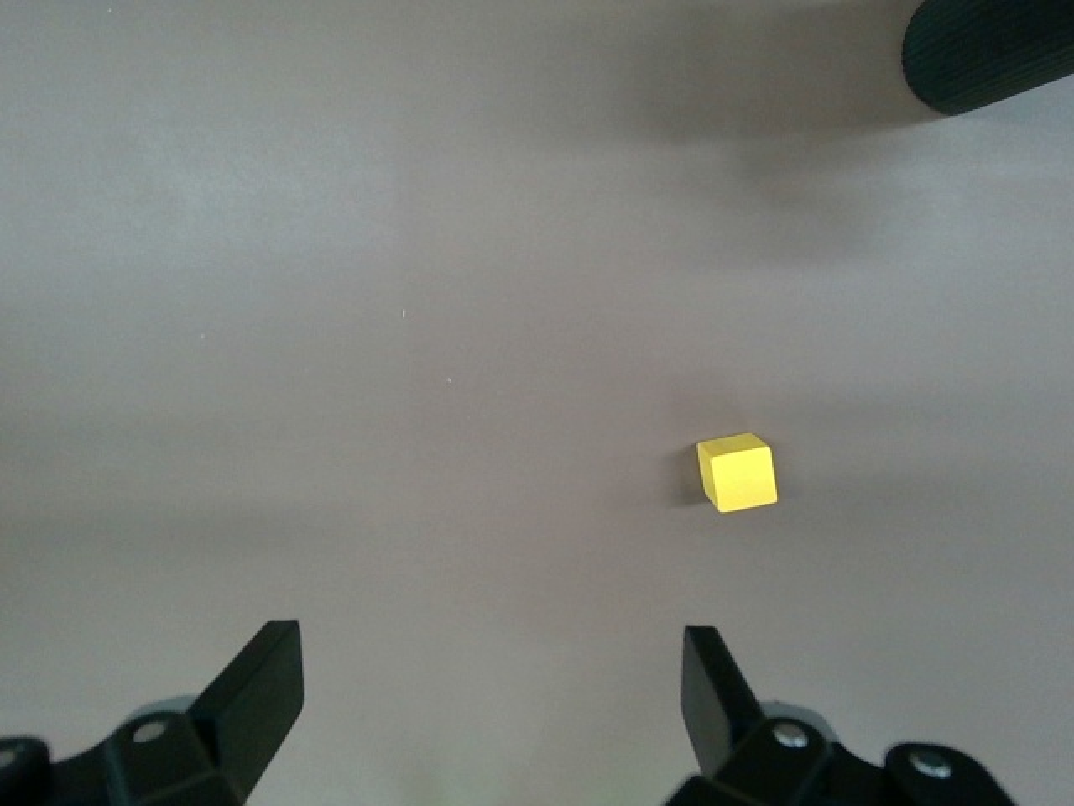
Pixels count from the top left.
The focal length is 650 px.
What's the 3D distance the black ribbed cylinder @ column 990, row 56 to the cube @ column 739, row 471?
0.325 m
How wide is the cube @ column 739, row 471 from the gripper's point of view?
0.060 m
